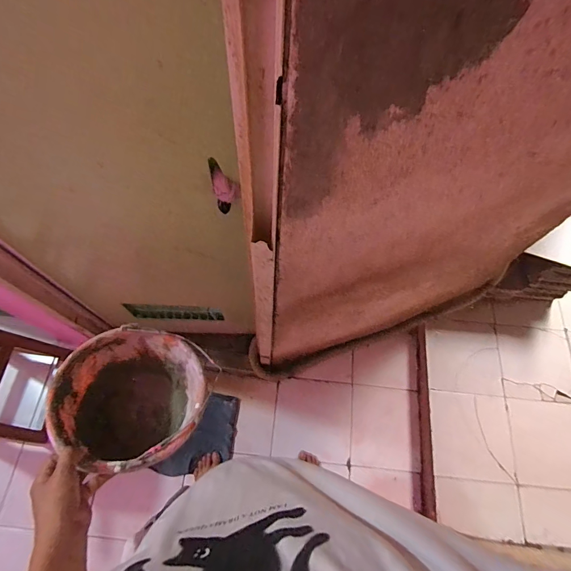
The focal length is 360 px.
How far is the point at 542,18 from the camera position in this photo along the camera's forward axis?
352mm

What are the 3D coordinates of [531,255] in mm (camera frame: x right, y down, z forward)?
(973, -118, 1439)

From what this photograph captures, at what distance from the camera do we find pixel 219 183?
2.129 ft

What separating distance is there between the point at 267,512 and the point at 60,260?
1521mm

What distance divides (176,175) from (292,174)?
1.241 metres

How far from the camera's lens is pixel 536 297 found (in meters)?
1.545

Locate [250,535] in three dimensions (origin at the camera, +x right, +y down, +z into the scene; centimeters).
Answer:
(-3.2, 22.6, 32.9)

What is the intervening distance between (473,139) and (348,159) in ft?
0.633

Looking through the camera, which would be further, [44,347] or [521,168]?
[44,347]

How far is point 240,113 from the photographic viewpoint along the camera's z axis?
40.3cm

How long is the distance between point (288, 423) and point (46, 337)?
3.930ft

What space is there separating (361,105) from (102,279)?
1.597m

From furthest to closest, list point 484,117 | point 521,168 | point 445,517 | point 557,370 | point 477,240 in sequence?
1. point 557,370
2. point 445,517
3. point 477,240
4. point 521,168
5. point 484,117

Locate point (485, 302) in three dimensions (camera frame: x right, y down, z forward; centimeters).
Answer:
(85.3, 7.2, 155.5)

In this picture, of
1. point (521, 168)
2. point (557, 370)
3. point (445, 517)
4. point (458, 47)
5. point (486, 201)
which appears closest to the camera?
point (458, 47)

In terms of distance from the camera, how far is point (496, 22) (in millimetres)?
337

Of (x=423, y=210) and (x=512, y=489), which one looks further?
(x=512, y=489)

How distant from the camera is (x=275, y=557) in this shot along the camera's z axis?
11.35 inches

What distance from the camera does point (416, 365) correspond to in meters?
1.532

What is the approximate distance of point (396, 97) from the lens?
0.378m

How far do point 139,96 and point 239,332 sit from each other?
3.104ft

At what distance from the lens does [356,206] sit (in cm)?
54.7

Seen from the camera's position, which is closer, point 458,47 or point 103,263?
point 458,47
